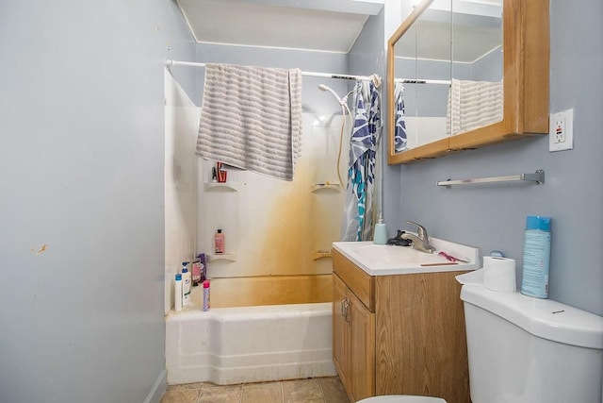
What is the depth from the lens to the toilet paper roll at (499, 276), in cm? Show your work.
Opposite edges: (499, 256), (499, 292)
Real span across the view ≈ 11.0 cm
Apparent span = 292 - 256 = 36 px
Focal length ≈ 270 px
Depth = focal length × real span / apparent span = 270 × 11.0 / 36 = 82.5 cm
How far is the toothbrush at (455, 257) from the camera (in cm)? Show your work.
Opposite edges: (437, 253), (469, 262)
Real span across the view ≈ 14.6 cm
Apparent span = √((469 - 437)² + (262 - 253)²) = 33 px
Depth = focal length × real span / apparent span = 270 × 14.6 / 33 = 119.5 cm
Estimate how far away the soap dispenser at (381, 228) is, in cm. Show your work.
Opposite edges: (380, 212), (380, 245)
Real span across the view ≈ 19.4 cm
Apparent span = 245 - 212 = 33 px
Depth = focal length × real span / apparent span = 270 × 19.4 / 33 = 158.7 cm
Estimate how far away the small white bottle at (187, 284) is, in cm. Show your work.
Opposite edges: (186, 261), (187, 305)
Real span across the view ≈ 28.7 cm
Apparent span = √((187 - 186)² + (305 - 261)²) = 44 px
Depth = focal length × real span / apparent span = 270 × 28.7 / 44 = 176.1 cm
